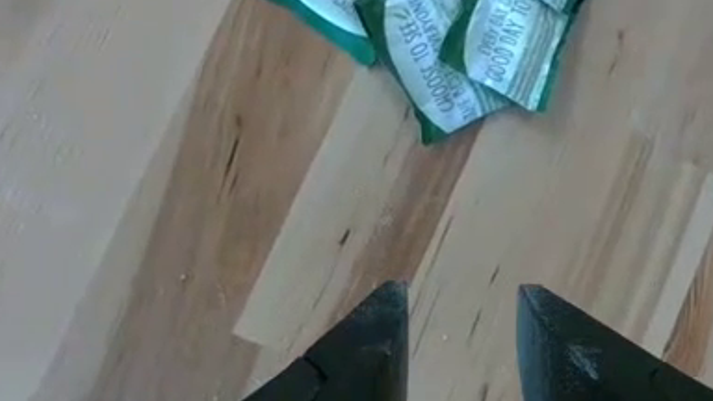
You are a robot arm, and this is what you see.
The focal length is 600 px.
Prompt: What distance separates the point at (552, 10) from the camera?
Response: Approx. 18.9 centimetres.

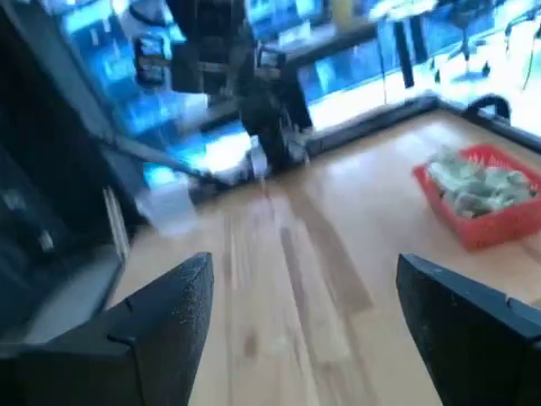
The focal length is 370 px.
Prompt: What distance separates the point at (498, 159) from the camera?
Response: Approx. 48.3 centimetres.

